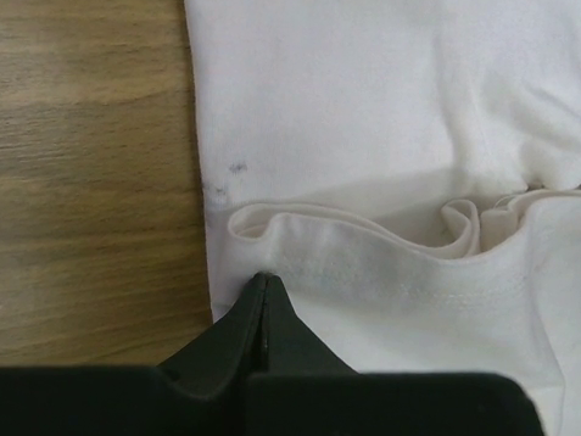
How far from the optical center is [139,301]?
14.3 centimetres

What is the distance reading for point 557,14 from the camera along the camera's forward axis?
14.8 centimetres

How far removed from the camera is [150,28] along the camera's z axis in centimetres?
12.1

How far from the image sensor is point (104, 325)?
0.142 metres

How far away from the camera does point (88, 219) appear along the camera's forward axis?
13.1cm

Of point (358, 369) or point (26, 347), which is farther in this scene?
point (358, 369)

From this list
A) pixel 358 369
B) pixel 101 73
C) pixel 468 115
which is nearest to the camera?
pixel 101 73

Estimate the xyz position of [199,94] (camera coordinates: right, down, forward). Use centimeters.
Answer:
(-2.4, -3.3, 12.7)

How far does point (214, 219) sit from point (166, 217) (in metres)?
0.014

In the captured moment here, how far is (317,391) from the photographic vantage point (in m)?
0.033

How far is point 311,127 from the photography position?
0.138m

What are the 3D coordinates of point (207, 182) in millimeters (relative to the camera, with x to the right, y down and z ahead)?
(-23, -10, 134)

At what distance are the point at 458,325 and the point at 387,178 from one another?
0.056 meters

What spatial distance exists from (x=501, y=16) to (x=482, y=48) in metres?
0.011

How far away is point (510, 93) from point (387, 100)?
38 millimetres

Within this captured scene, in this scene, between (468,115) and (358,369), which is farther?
(358,369)

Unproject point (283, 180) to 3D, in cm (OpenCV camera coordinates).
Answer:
(-0.2, -1.1, 14.0)

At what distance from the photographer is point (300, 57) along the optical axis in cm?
13.2

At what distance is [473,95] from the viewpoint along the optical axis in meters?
0.145

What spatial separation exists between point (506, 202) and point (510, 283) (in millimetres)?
27

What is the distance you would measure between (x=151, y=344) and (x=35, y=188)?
2.30 inches

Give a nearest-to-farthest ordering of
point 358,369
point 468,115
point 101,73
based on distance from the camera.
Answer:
point 101,73 → point 468,115 → point 358,369

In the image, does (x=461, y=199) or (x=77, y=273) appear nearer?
(x=77, y=273)
